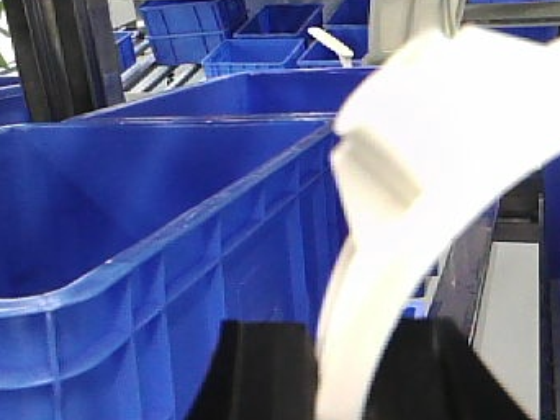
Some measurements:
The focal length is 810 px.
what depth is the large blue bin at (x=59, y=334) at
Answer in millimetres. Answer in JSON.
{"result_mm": 293}

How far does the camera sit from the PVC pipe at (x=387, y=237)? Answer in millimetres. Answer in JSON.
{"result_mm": 94}

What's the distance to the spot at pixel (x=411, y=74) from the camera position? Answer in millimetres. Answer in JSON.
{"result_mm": 102}

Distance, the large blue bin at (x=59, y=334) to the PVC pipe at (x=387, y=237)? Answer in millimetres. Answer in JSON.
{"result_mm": 222}

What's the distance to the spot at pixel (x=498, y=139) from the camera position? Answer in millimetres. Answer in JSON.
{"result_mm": 88}

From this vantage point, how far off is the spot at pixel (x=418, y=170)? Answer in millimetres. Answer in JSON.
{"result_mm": 93}

